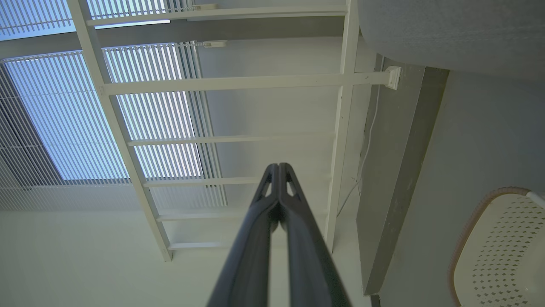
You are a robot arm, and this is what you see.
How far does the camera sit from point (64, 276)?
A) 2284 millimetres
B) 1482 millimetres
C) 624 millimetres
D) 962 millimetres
D
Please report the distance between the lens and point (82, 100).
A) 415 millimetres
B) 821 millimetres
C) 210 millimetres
B
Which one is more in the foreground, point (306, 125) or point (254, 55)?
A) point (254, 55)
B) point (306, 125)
A
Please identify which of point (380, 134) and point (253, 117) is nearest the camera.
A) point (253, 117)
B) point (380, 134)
B
